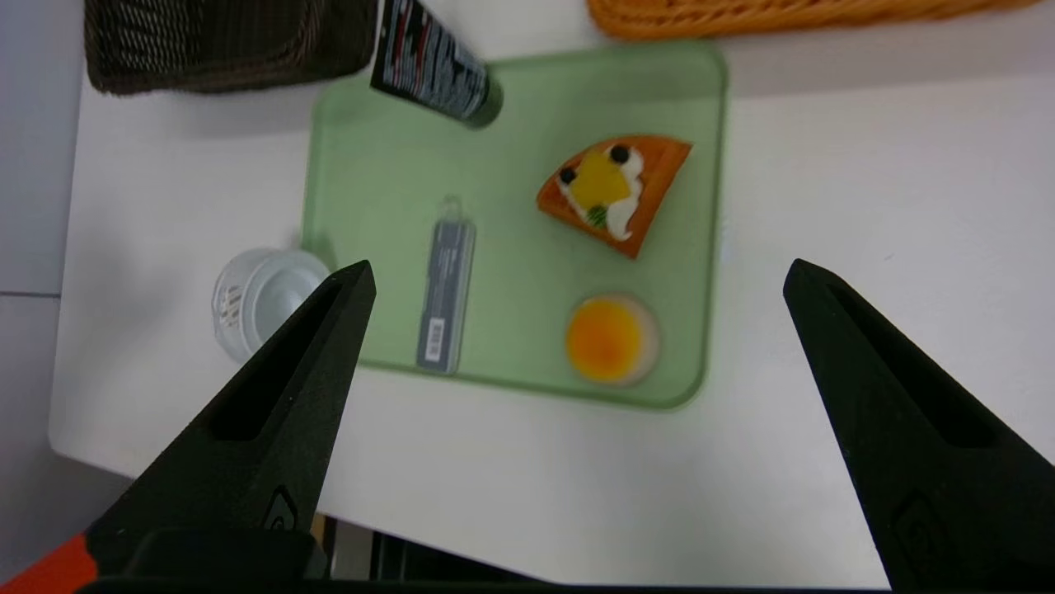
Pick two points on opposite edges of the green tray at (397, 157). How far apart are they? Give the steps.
True span ≈ 26.8 cm
Edges: (499, 384), (521, 59)
Span in pixels = √((521 − 499)² + (384 − 59)²) = 326 px
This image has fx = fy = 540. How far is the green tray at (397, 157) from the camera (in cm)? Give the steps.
Depth = focal length × true span / span in pixels = 540 × 26.8 / 326 = 44.4 cm
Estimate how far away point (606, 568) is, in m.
0.393
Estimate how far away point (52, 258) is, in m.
0.674
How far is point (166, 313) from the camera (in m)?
0.604
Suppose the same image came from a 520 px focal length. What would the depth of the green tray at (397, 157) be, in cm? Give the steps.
Depth = focal length × true span / span in pixels = 520 × 26.8 / 326 = 42.7 cm
